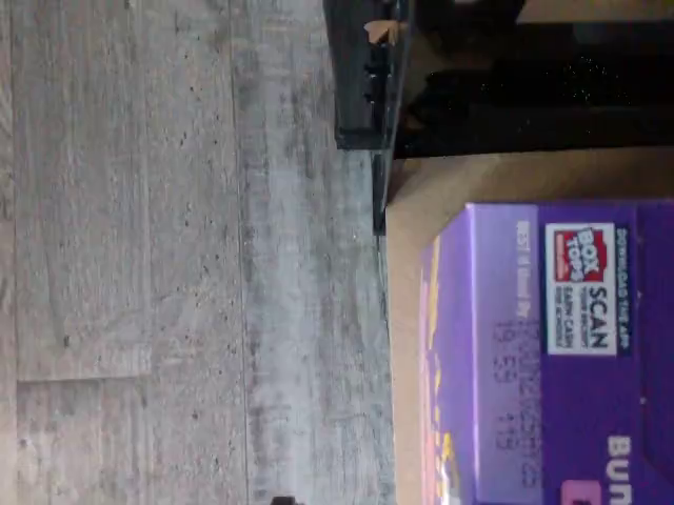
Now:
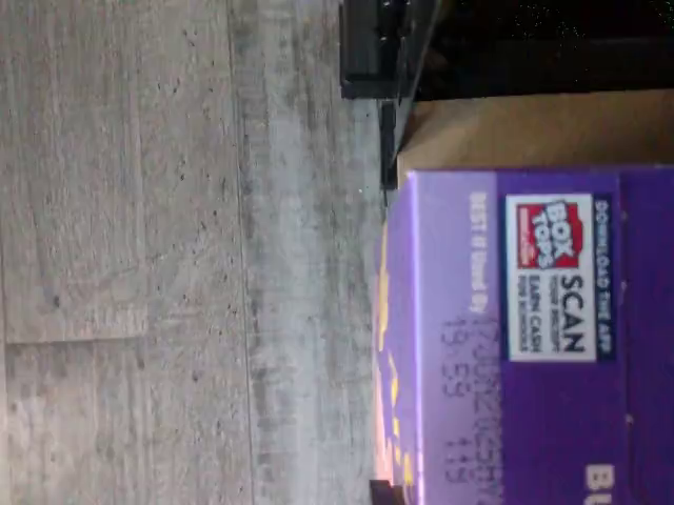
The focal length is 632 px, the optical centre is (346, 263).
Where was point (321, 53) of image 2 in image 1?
[318, 107]
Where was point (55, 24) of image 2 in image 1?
[71, 81]
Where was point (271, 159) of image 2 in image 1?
[270, 206]
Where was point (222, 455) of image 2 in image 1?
[220, 490]
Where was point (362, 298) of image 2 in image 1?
[355, 338]
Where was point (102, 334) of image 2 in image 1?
[108, 372]
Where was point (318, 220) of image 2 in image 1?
[314, 264]
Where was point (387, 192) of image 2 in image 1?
[379, 237]
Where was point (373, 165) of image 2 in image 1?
[366, 212]
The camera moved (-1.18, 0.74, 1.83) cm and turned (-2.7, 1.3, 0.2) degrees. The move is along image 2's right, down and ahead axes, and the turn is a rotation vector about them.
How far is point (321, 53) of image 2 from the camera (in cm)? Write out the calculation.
Same point in image 1: (318, 107)
Lens distortion: small
Corrected for the turn = (318, 107) rotated by (2.7, -1.3, -0.2) degrees = (303, 75)
Parallax in y = 75 - 53 = 22 px
Pixels from centre = 75 - 263 = -188 px
Depth = (focal length * move down - pixels from centre * move ahead) / parallax = (632 * 0.74 - (-188) * 1.83) / 22 = (467.68 - (-344.04)) / 22 = 811.72 / 22 = 36.9 cm
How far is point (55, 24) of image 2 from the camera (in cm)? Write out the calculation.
Same point in image 1: (71, 81)
Lens distortion: small
Corrected for the turn = (71, 81) rotated by (2.7, -1.3, -0.2) degrees = (49, 47)
Parallax in y = 47 - 24 = 23 px
Pixels from centre = 47 - 263 = -216 px
Depth = (focal length * move down - pixels from centre * move ahead) / parallax = (632 * 0.74 - (-216) * 1.83) / 23 = (467.68 - (-395.28)) / 23 = 862.96 / 23 = 37.5 cm
